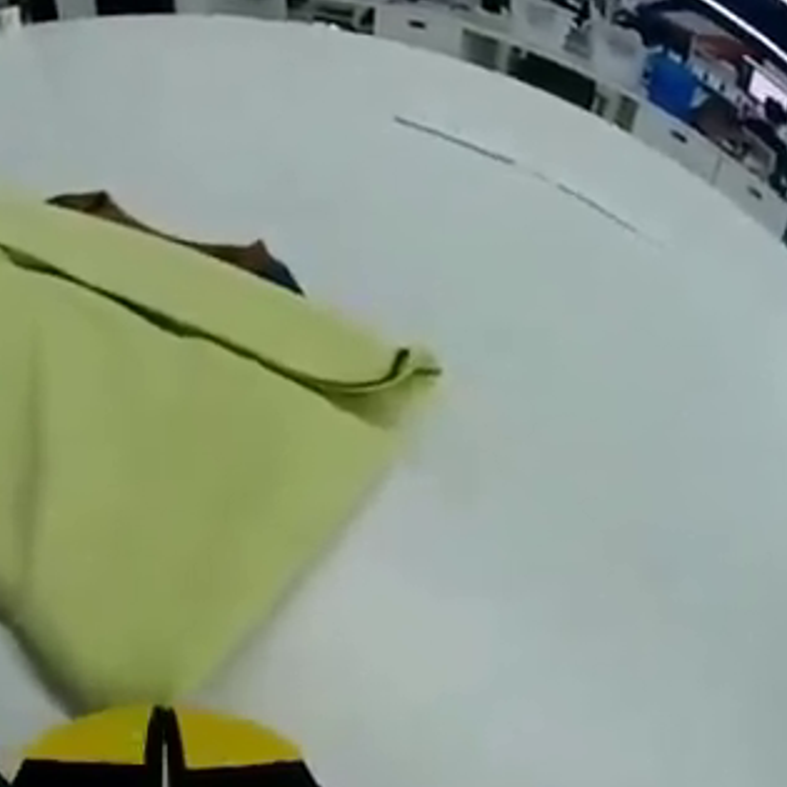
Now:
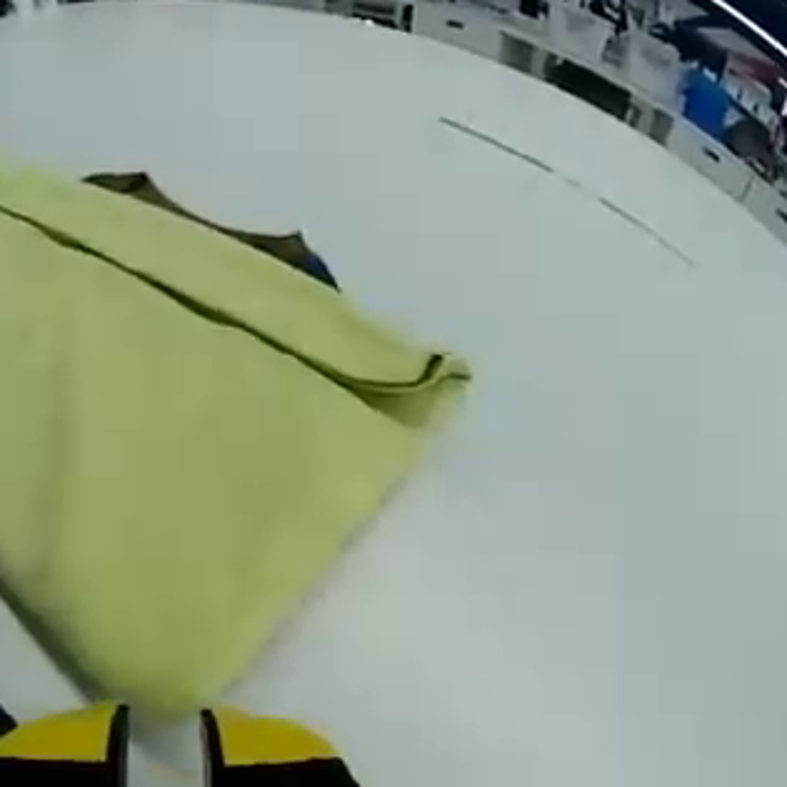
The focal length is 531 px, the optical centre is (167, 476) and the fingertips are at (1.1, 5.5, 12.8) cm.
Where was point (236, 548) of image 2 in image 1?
[202, 555]
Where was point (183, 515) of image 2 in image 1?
[148, 529]
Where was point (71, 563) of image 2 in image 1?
[48, 578]
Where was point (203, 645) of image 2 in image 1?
[173, 652]
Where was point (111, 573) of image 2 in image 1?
[79, 589]
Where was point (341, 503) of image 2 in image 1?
[311, 504]
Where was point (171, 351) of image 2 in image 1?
[139, 365]
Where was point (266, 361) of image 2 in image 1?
[232, 369]
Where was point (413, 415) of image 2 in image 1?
[383, 412]
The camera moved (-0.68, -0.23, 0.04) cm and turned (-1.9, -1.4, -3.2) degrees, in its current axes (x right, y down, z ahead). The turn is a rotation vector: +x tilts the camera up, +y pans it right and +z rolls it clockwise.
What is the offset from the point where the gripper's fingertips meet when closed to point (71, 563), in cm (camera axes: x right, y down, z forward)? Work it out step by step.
In image 1: (48, 578)
Lens distortion: too large to triangulate
Estimated depth ≈ 16.1 cm
Right of the camera = (x − centre x) × depth / focal length = (71 − 167) × 16.1 / 531 = -2.9 cm
Down from the camera = (y − centre y) × depth / focal length = (563 − 476) × 16.1 / 531 = 2.6 cm
Offset = (right, down, depth) − fingertips = (-2.9, 2.6, 16.1) − (1.1, 5.5, 12.8) = (-4.0, -2.9, 3.3) cm
Between the fingers? no
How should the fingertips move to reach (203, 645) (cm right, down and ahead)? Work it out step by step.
In image 1: (173, 652)
Lens distortion: small
Without the rotation = (173, 652) rotated by (1.9, 1.4, 3.2) degrees = (177, 633)
Shift in x = 177 − 203 = -26 px
Pixels from centre = 177 − 167 = 10 px
Depth = (focal length × move right − pixels from centre × move ahead) / shift = (531 × (-0.68) − 10 × 0.04) / (-26) = (-361.08 − 0.4) / (-26) = -361.48 / (-26) = 13.9 cm
Right of the camera ≈ 1.0 cm
Down from the camera ≈ 4.6 cm
Offset = (right, down, depth) − fingertips = (1.0, 4.6, 13.9) − (1.1, 5.5, 12.8) = (-0.1, -0.9, 1.1) cm
Between the fingers? maybe
